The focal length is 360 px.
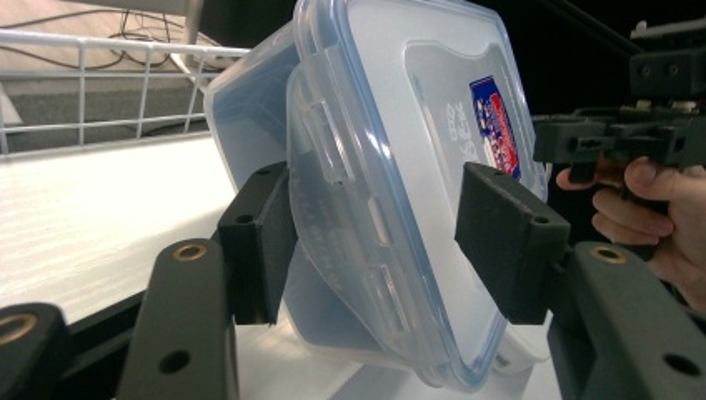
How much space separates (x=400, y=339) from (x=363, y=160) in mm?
72

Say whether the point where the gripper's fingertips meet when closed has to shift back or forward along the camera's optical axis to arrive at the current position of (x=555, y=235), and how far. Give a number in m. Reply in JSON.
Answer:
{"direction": "back", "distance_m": 0.031}

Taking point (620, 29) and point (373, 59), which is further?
point (620, 29)

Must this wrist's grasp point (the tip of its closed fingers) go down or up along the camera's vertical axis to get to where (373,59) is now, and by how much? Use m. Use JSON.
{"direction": "up", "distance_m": 0.060}

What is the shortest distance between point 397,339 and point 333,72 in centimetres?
9.8

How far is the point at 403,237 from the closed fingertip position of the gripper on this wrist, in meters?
0.012

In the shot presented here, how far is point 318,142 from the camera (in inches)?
4.63

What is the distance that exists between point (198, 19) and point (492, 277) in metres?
1.954

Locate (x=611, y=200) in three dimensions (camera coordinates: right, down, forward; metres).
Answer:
(0.192, 0.000, 0.266)

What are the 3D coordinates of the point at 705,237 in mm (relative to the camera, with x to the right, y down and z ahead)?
(227, 24, 232)

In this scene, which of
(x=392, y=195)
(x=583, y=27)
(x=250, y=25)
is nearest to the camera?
(x=392, y=195)

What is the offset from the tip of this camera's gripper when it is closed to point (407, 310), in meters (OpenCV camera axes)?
(0.010, 0.038, 0.018)

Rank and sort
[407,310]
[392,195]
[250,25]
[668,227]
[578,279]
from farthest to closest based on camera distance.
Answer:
[250,25] > [668,227] > [407,310] > [392,195] > [578,279]

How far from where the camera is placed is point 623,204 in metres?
0.257

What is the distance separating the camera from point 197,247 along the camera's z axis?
0.253 feet

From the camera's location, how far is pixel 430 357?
135 mm

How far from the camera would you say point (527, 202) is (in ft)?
0.288

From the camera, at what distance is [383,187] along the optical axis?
0.359 feet

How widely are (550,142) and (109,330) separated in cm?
21.8

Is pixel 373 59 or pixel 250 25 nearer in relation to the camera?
pixel 373 59

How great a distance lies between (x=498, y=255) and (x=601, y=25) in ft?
3.645

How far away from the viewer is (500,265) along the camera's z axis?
0.301 feet

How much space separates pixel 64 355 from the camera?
6.1 cm

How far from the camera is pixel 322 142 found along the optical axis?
0.383 ft

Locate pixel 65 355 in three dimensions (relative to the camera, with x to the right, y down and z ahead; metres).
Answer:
(-0.049, 0.027, 0.062)
